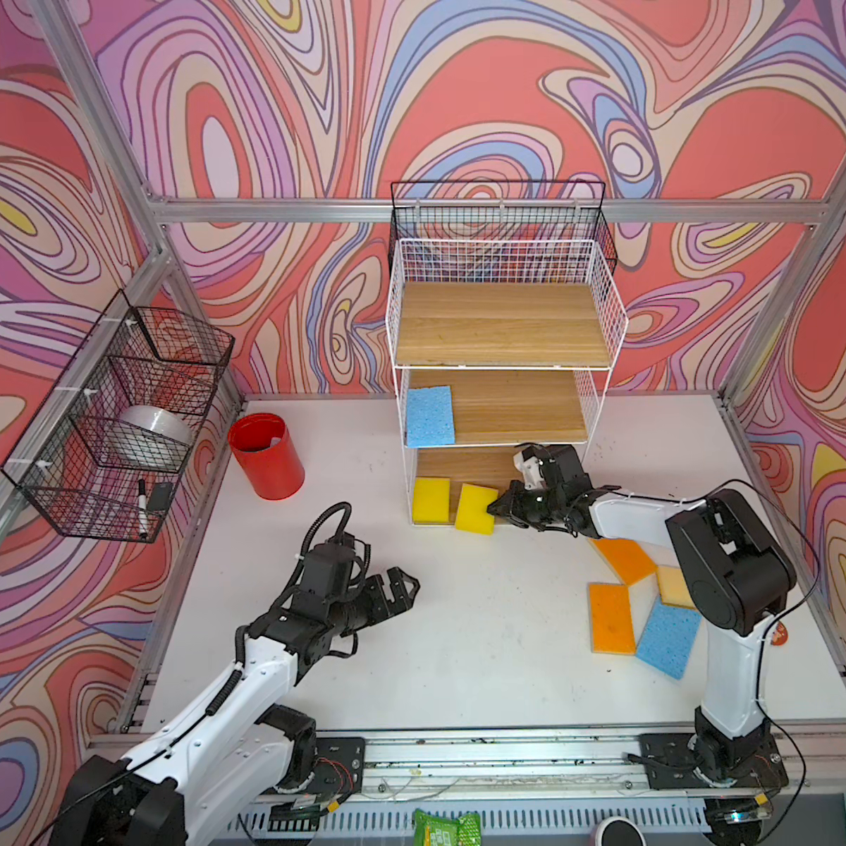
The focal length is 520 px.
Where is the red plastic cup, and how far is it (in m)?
(265, 451), 0.940 m
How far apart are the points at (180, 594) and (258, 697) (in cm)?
49.7
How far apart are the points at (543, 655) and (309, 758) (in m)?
0.397
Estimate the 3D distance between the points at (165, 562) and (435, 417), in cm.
59.2
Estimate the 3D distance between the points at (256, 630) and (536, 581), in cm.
51.0
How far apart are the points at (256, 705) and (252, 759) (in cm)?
10.2
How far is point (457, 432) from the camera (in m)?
0.836
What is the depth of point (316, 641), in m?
0.606
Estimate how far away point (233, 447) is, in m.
0.943
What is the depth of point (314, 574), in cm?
65.1
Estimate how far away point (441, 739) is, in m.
0.775
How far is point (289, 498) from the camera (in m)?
1.046
